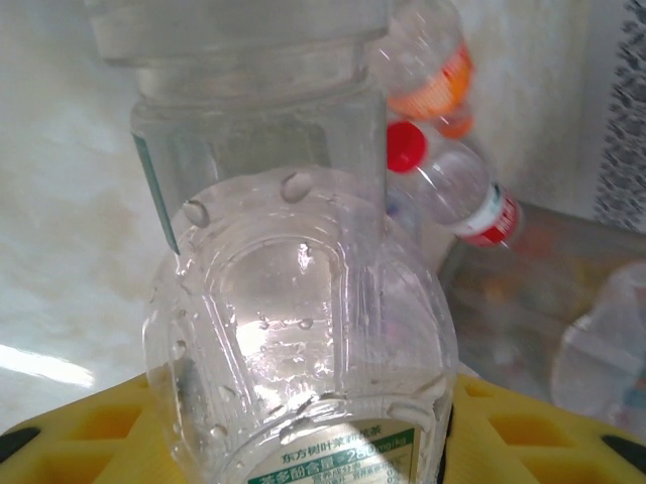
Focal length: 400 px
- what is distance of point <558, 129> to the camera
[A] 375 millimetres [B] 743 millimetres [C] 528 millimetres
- C
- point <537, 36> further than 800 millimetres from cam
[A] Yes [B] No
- B
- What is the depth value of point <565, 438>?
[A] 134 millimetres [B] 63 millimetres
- B
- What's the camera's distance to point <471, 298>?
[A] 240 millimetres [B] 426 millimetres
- B
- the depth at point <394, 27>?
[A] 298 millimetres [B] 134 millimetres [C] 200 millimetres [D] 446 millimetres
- C
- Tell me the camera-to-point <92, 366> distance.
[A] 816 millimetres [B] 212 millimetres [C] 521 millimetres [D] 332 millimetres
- B
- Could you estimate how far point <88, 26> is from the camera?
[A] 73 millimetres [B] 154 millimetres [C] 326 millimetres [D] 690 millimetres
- B
